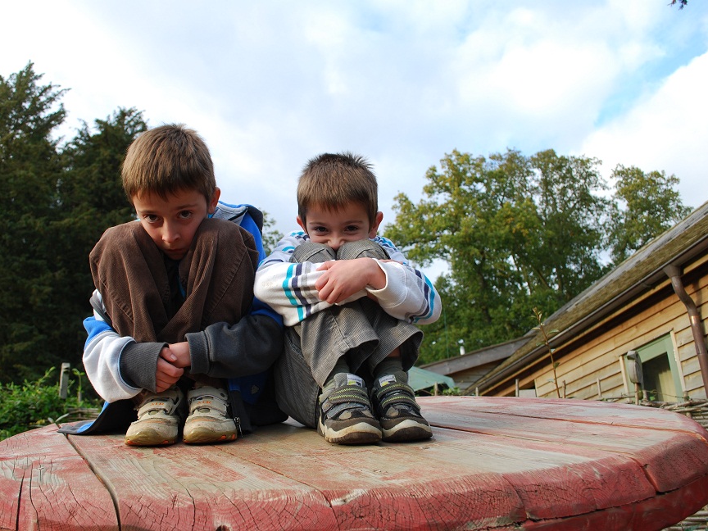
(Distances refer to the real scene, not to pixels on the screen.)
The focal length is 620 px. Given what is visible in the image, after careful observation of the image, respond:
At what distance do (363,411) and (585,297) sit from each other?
12.4 m

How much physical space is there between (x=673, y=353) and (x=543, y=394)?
3732 millimetres

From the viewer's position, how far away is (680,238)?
7433 millimetres

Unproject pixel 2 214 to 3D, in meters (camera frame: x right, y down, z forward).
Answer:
(-10.75, -1.56, 18.69)

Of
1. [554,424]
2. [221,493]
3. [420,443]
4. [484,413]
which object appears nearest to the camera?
[221,493]

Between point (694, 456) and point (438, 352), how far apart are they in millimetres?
26407

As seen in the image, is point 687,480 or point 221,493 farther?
point 687,480

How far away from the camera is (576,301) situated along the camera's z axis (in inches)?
552

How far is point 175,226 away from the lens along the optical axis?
1627 millimetres

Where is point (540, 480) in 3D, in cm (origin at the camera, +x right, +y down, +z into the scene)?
(27, 31, 89)

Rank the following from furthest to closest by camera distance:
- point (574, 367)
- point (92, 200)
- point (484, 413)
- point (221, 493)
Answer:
point (92, 200) > point (574, 367) > point (484, 413) > point (221, 493)

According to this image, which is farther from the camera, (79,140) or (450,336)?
(450,336)

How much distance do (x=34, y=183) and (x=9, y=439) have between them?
793 inches

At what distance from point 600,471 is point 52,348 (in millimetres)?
19925

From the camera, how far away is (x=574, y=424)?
158 cm

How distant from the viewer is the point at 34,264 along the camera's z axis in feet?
61.7

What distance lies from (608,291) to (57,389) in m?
7.26

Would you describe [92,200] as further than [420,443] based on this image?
Yes

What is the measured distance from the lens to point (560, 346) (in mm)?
9348

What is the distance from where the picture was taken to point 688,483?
1.06 metres

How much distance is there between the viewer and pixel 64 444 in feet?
4.75

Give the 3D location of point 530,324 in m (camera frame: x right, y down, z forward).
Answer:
(7.15, 2.37, 25.20)

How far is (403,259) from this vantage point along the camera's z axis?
1.80m
